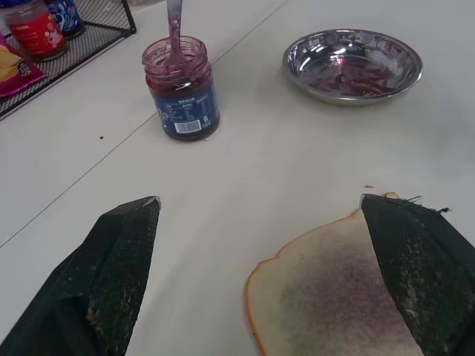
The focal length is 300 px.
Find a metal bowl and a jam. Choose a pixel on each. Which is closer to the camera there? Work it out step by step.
Metal bowl: pixel (345, 67), depth ≈ 33.0 cm
Jam: pixel (182, 88), depth ≈ 23.6 cm
Depths: 23.6 < 33.0
Closer: jam
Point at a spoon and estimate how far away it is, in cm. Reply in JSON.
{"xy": [177, 58], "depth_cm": 23.1}
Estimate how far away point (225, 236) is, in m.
0.216
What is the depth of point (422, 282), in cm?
6.9
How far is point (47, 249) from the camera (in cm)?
22.3
